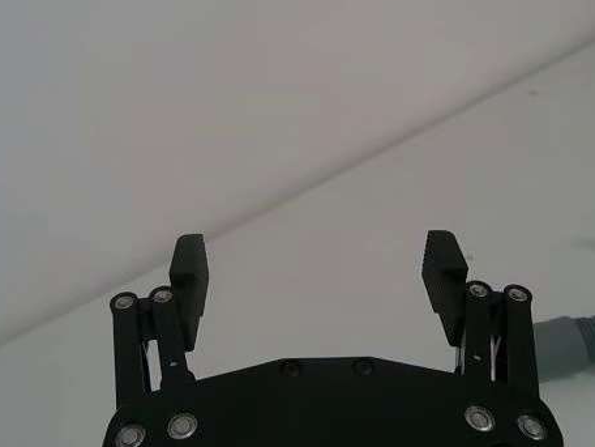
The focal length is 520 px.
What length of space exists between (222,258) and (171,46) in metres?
0.148

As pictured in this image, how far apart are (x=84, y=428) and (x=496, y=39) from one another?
49.2cm

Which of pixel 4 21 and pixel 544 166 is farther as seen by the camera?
pixel 544 166

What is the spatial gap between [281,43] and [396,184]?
144 mm

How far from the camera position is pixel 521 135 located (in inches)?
18.40

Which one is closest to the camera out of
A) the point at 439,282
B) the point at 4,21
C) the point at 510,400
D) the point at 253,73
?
the point at 510,400

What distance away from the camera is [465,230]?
36.2 centimetres

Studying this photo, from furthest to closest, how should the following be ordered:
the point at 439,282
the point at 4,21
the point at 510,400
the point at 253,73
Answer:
1. the point at 253,73
2. the point at 4,21
3. the point at 439,282
4. the point at 510,400

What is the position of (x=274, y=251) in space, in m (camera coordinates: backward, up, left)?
(-0.361, -0.019, 0.016)

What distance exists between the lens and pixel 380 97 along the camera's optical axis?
461 millimetres

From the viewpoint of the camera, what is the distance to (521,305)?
0.134 m

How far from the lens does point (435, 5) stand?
0.448 m

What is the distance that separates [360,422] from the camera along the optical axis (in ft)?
0.306

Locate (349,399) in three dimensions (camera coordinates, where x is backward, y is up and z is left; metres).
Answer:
(-0.097, -0.032, -0.010)

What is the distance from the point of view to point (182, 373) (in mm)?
116

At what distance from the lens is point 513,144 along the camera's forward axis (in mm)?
455

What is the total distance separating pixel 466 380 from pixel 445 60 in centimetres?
44.3

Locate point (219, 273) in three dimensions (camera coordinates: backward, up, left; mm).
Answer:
(-348, -33, 52)

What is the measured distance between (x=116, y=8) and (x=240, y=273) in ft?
0.605

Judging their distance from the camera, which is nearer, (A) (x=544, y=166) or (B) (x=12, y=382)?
(B) (x=12, y=382)

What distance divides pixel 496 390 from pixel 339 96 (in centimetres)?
36.1

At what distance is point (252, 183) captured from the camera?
42.3 cm
